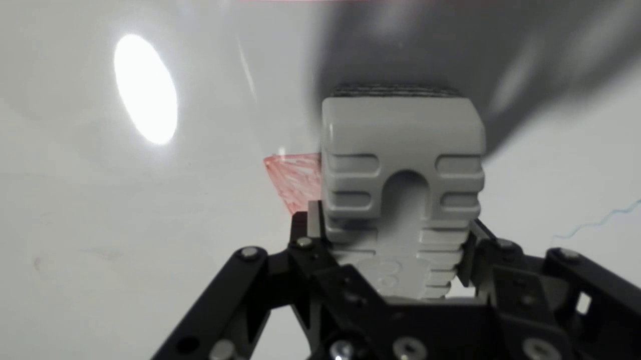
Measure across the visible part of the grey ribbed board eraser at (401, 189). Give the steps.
Physical span ≈ 8.1 cm
Opposite edges: (398, 296), (404, 96)
Span in the image = √((404 - 398)² + (296 - 96)²) = 200 px
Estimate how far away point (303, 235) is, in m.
0.137
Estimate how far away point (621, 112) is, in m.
0.173
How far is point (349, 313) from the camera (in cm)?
8.8
